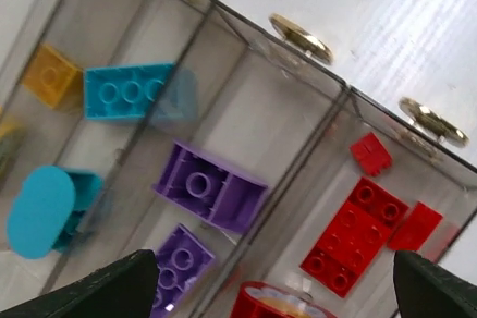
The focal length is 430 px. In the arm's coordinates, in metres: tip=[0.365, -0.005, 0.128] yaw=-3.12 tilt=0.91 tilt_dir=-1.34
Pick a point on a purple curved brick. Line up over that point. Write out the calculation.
Purple curved brick: pixel (184, 258)
Going straight down, the gripper lands at: (320, 239)
Offset right in the image ≈ -0.084 m
Offset up in the image ≈ -0.012 m
Image right, in the arm's axes = (cos(yaw), sin(yaw)) = (cos(-3.12), sin(-3.12)) = (-1.000, -0.022)
Image up, in the arm's axes = (-sin(yaw), cos(yaw)) = (0.022, -1.000)
Move = offset right × image right + offset up × image up = -0.084 × (-1.000, -0.022) + (-0.012) × (0.022, -1.000) = (0.084, 0.014) m
Goal = tip + move = (0.365, -0.005) + (0.084, 0.014) = (0.449, 0.009) m
Length of the move = √(0.084² + 0.014²) = 0.085 m
Lined up before the move (within 0.02 m)? 0.085 ≥ 0.02, so no
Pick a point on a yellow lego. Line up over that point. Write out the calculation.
Yellow lego: pixel (51, 76)
Going straight down, the gripper lands at: (320, 239)
Offset right in the image ≈ -0.160 m
Offset up in the image ≈ 0.099 m
Image right, in the arm's axes = (cos(yaw), sin(yaw)) = (cos(-3.12), sin(-3.12)) = (-1.000, -0.022)
Image up, in the arm's axes = (-sin(yaw), cos(yaw)) = (0.022, -1.000)
Move = offset right × image right + offset up × image up = -0.160 × (-1.000, -0.022) + 0.099 × (0.022, -1.000) = (0.162, -0.095) m
Goal = tip + move = (0.365, -0.005) + (0.162, -0.095) = (0.527, -0.100) m
Length of the move = √(0.162² + (-0.095)²) = 0.188 m
Lined up before the move (within 0.02 m)? 0.188 ≥ 0.02, so no
